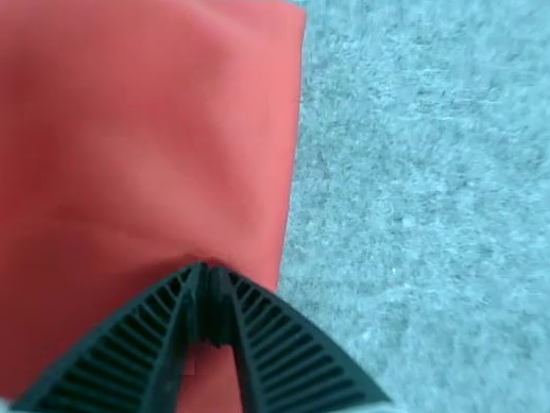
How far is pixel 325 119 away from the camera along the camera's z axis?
18.7cm

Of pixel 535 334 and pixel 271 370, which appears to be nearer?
pixel 271 370

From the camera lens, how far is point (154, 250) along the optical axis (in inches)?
5.29

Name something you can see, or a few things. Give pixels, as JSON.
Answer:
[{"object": "red shirt", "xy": [102, 124]}]

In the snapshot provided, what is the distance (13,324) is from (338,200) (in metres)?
0.111

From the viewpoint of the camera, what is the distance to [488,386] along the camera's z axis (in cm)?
16.2

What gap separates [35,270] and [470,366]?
0.453ft

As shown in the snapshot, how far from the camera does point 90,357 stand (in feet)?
0.296

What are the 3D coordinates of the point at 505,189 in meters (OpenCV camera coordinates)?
(0.084, -0.006, 0.181)

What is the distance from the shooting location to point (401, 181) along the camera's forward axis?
0.592ft

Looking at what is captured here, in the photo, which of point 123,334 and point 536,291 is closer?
point 123,334

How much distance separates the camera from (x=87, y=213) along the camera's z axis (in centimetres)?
13.3

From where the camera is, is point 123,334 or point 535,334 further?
point 535,334

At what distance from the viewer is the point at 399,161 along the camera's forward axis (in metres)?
0.183

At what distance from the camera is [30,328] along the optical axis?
0.427ft

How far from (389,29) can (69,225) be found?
5.75 inches

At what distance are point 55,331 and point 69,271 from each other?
16 millimetres

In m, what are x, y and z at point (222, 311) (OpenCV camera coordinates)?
(-0.013, 0.025, 0.117)
